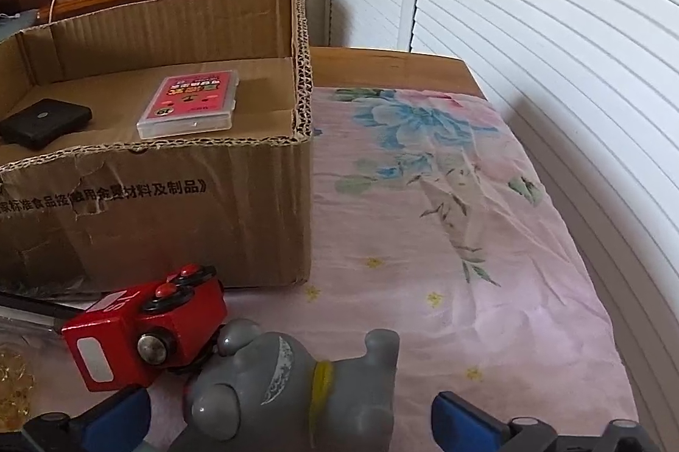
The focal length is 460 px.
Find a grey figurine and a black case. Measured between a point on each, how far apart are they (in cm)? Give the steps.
Grey figurine: pixel (262, 403), depth ≈ 12.7 cm
Black case: pixel (45, 121), depth ≈ 26.3 cm
Offset across the image ≈ 21.8 cm
Depth offset = 26.3 - 12.7 = 13.6 cm
Distance = √(offset across the image² + depth offset²) = √(21.8² + 13.6²) = 25.7 cm
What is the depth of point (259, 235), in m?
0.170
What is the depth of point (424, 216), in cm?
22.9
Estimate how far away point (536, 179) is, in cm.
25.4
